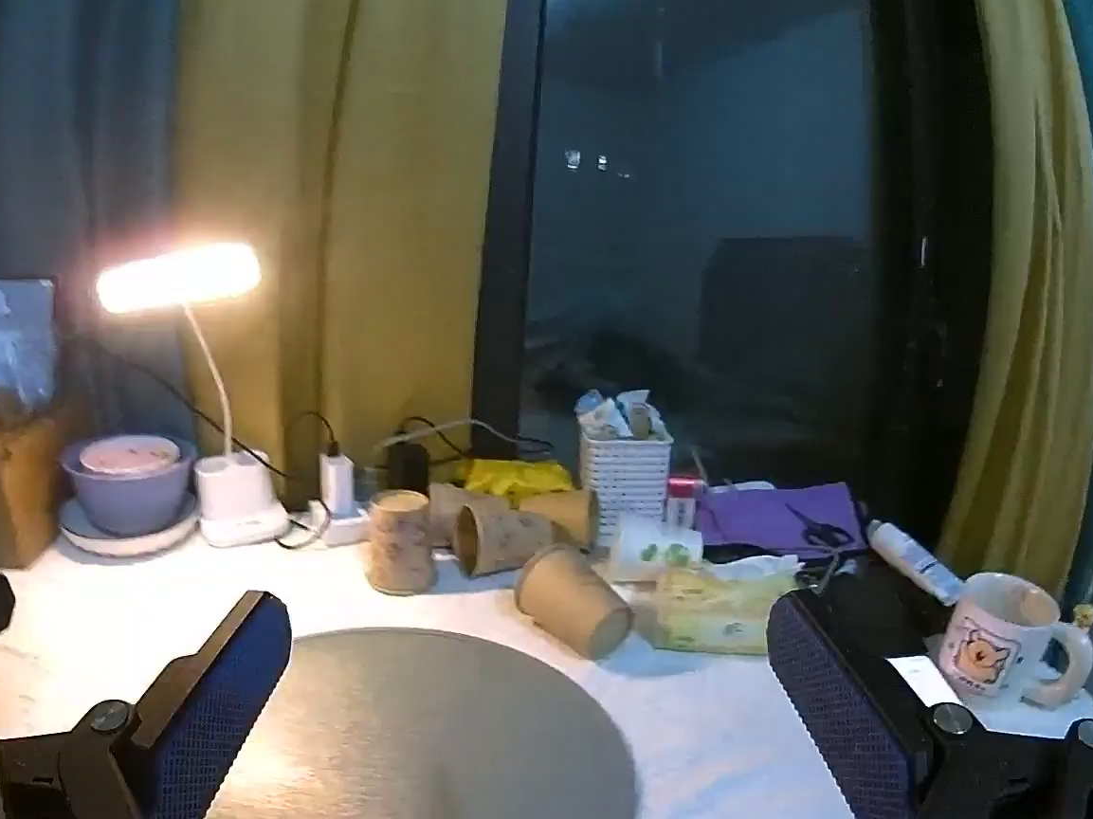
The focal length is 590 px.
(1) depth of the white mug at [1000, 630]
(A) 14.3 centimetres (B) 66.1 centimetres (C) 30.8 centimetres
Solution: (C)
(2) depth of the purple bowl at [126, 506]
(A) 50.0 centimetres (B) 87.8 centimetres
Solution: (A)
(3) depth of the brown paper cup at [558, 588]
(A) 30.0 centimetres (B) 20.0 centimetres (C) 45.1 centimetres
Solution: (C)
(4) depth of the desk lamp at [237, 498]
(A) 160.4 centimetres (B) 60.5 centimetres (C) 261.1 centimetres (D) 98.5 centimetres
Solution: (B)
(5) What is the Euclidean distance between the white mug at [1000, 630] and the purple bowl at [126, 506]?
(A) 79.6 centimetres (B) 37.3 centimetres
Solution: (A)
